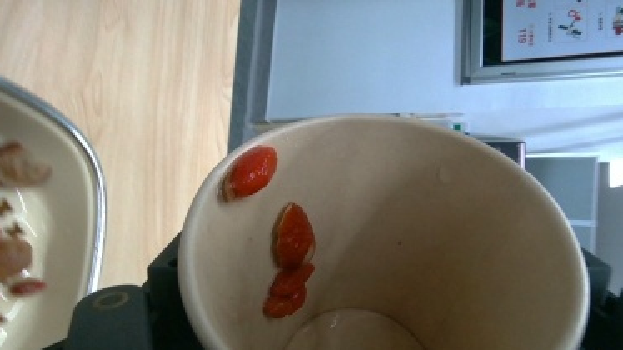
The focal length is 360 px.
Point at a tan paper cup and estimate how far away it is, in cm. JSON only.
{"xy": [440, 314], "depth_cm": 12.0}
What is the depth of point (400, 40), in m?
1.434
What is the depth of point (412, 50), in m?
1.418
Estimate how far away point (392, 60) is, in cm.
144.0
